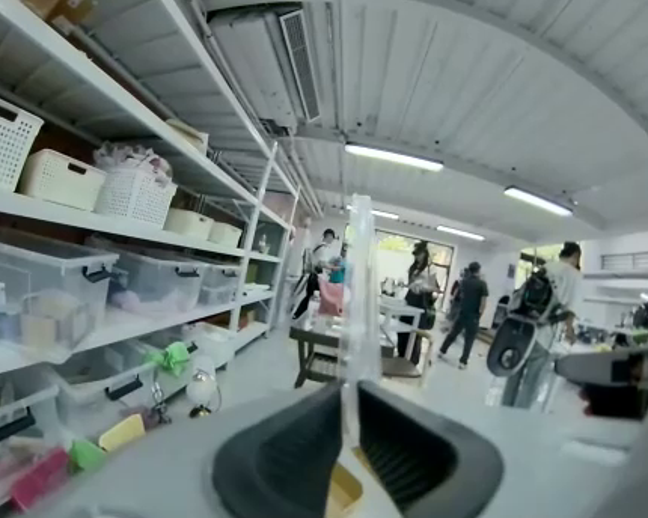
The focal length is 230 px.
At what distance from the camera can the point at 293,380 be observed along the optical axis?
1.813 m

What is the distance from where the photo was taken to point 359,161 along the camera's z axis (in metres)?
3.606

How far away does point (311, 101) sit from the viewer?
2.085 meters

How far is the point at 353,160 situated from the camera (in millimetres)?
3596

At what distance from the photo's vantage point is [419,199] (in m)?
4.459

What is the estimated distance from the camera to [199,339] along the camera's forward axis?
1320mm

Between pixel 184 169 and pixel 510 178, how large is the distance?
3834mm

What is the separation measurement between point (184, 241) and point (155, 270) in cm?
22.0

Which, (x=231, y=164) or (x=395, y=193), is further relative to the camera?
(x=395, y=193)

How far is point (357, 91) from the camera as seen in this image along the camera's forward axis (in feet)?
6.908

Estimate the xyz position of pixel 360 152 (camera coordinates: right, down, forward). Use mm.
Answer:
(436, -1300, 2628)

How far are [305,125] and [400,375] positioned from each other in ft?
10.315

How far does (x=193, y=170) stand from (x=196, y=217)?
0.274 m

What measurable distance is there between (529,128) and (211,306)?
344.1 cm

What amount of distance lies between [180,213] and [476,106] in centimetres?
274.7

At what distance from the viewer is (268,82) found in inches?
71.06

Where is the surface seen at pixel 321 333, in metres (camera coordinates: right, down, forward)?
(-0.015, 0.416, 1.229)

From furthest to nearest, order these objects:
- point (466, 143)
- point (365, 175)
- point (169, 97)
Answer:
1. point (365, 175)
2. point (466, 143)
3. point (169, 97)

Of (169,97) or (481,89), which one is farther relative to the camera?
(481,89)

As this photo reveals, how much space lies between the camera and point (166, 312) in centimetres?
104.7

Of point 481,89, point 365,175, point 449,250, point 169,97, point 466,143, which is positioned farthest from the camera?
point 449,250

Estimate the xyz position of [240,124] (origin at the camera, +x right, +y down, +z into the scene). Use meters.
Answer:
(-0.586, -0.938, 1.431)

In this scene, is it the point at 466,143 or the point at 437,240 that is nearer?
the point at 466,143
